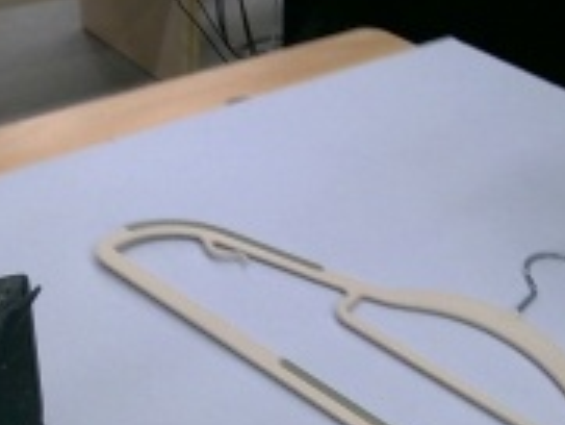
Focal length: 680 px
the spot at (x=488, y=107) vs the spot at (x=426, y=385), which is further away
Between the spot at (x=488, y=107) and the spot at (x=426, y=385), the greater distance from the camera belongs to the spot at (x=488, y=107).
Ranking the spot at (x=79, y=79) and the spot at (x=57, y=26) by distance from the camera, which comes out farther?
When the spot at (x=79, y=79) and the spot at (x=57, y=26) are compared by camera distance, the farther is the spot at (x=57, y=26).
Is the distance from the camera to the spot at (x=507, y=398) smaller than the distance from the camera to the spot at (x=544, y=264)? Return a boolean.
True
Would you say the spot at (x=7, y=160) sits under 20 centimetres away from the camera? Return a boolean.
False
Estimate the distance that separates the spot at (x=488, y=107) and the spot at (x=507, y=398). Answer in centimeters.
The distance separating the spot at (x=488, y=107) and the spot at (x=507, y=398) is roughly 32.8 centimetres.
